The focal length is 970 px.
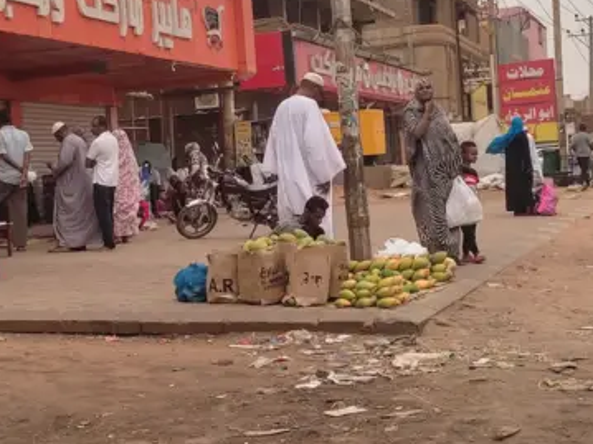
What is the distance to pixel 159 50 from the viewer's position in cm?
1477

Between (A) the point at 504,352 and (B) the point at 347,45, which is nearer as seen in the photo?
(A) the point at 504,352

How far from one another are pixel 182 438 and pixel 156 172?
1466 cm

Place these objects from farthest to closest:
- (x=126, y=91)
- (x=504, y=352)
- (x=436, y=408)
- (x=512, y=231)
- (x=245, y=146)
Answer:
1. (x=245, y=146)
2. (x=126, y=91)
3. (x=512, y=231)
4. (x=504, y=352)
5. (x=436, y=408)

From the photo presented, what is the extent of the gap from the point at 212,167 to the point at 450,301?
8.72m

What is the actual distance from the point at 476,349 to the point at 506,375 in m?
0.82

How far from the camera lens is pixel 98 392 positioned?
16.9ft

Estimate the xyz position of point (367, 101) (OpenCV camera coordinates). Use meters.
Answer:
(2.30, -3.92, 31.84)

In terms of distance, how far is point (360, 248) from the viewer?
8699 mm

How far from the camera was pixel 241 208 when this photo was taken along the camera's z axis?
13960 mm

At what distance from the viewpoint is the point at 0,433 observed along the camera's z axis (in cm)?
437

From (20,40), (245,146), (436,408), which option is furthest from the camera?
(245,146)

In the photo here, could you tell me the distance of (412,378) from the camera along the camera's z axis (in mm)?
5253

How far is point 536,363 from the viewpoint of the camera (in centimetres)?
556

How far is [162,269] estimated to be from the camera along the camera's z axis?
1008 centimetres

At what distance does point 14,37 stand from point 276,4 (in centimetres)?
1936

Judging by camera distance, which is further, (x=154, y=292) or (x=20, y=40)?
(x=20, y=40)

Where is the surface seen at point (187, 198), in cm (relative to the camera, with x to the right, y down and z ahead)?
(-178, -38, 1587)

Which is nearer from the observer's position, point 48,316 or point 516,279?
point 48,316

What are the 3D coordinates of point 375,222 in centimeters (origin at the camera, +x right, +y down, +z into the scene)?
(136, 0, 1687)

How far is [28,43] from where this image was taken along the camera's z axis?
1249 cm

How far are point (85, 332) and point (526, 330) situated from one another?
3.11 metres

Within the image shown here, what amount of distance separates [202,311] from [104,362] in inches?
49.3
